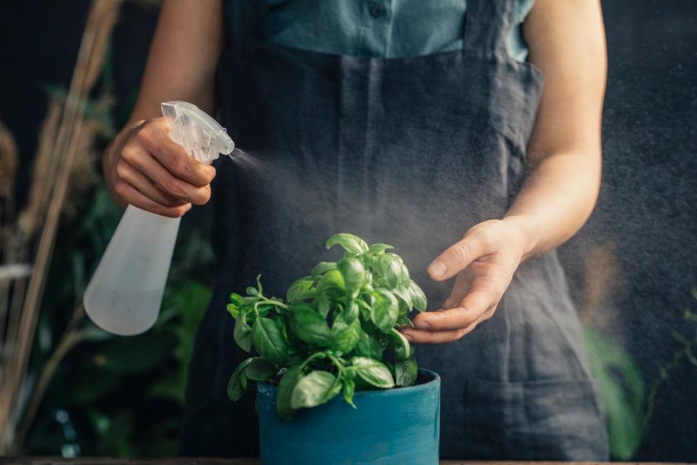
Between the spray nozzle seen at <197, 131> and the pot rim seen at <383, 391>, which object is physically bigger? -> The pot rim.
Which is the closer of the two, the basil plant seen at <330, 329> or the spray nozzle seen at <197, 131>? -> The basil plant is in front.
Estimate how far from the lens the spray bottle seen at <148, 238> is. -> Depth: 1.066 m.
